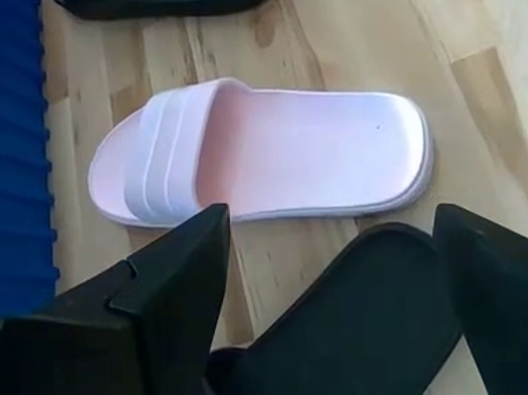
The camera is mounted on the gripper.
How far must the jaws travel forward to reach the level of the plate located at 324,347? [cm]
No plate in this image
